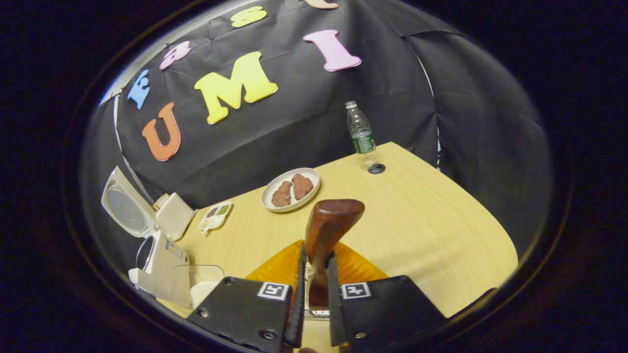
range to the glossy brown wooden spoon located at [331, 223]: 8.4 cm
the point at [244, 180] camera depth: 67.2 cm
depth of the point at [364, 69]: 49.9 cm
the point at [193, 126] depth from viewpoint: 53.2 cm
